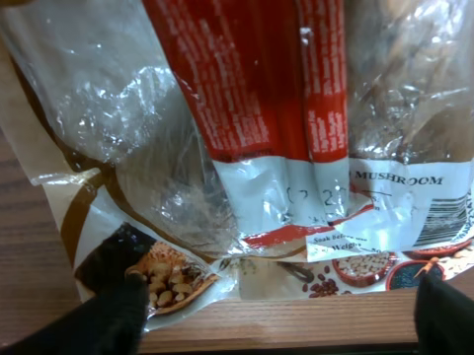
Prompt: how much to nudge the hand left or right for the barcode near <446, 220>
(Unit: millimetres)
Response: 46 millimeters to the right

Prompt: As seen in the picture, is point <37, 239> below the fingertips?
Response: no

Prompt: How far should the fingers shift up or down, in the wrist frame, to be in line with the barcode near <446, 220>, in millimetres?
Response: 24 millimeters up

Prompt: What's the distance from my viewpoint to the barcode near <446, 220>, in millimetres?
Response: 86 millimeters

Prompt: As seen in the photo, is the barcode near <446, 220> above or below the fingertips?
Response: above

